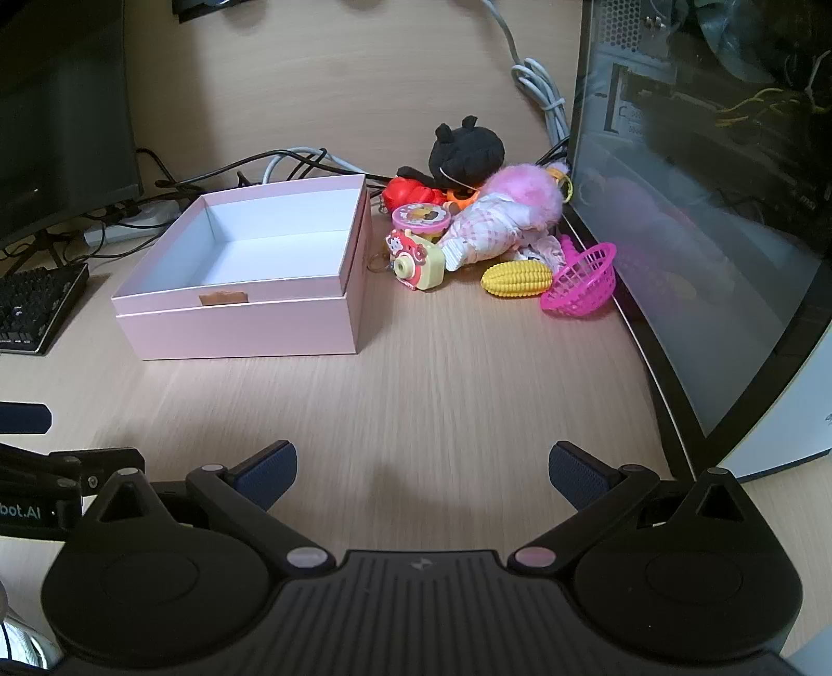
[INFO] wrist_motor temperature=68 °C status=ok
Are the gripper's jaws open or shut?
The gripper's jaws are wide open.

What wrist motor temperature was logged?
The logged wrist motor temperature was 68 °C.

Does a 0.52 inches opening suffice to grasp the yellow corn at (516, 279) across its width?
no

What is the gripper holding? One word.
Nothing

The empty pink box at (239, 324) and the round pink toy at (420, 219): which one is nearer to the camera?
empty pink box

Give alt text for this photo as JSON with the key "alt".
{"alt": "A robot gripper over a wooden desk with a pink box, a pile of toys, a keyboard and a computer case"}

